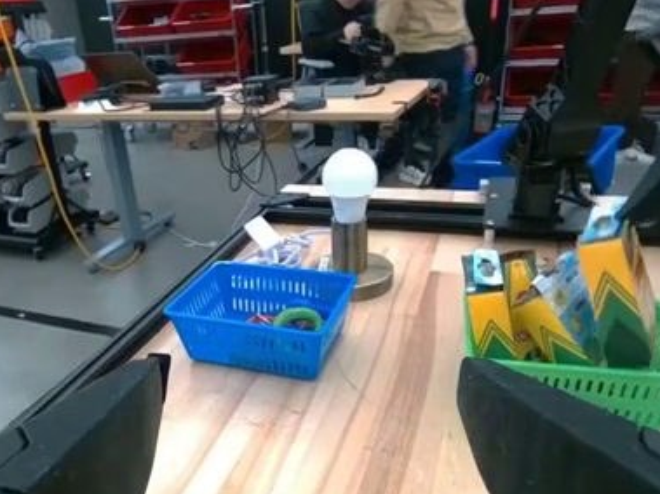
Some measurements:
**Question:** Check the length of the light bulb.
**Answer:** 7.7 centimeters.

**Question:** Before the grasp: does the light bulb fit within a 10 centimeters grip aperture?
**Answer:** Yes.

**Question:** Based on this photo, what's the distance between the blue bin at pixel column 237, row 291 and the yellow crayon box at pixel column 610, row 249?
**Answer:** 34.0 centimeters.

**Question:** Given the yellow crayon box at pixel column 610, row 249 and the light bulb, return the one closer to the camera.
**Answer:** The yellow crayon box.

